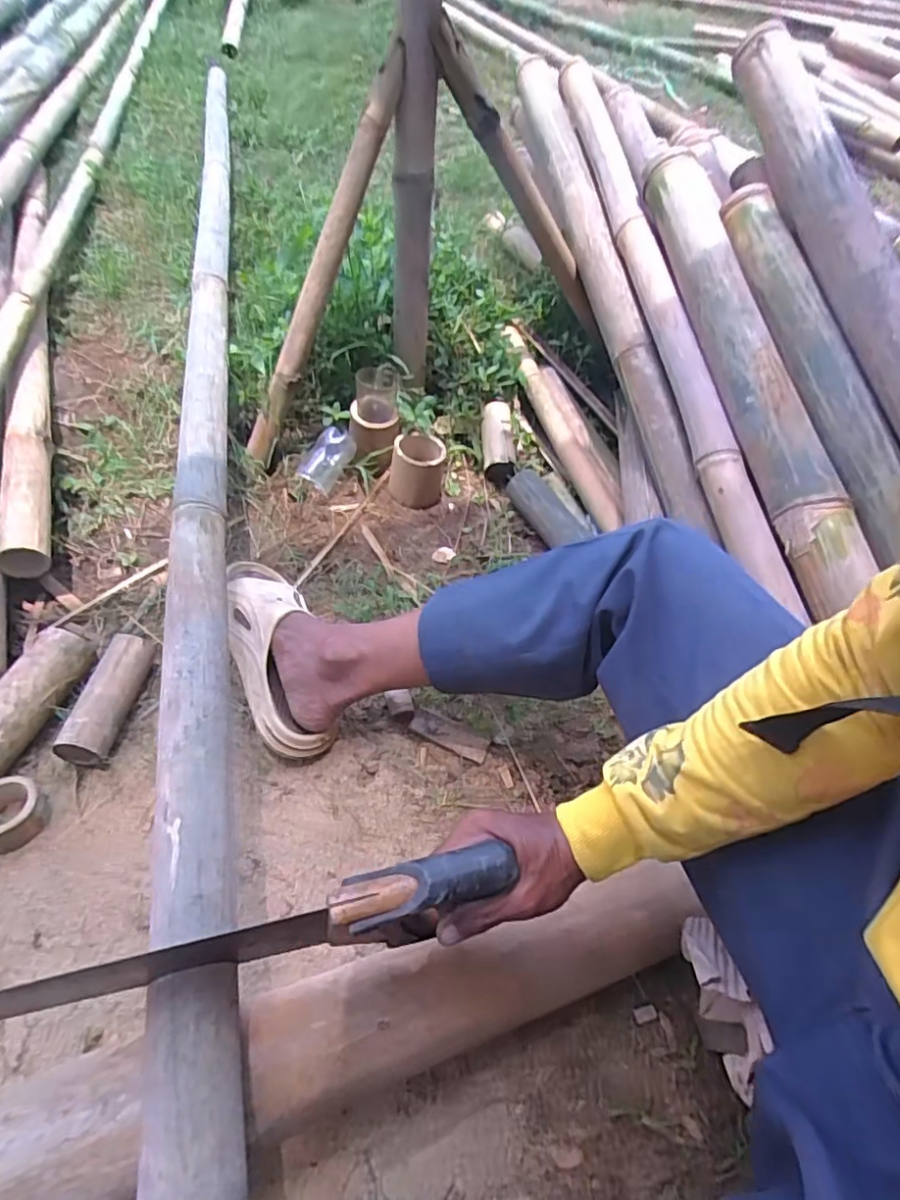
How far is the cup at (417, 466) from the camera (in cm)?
98.9
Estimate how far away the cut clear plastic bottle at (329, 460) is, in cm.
98.4
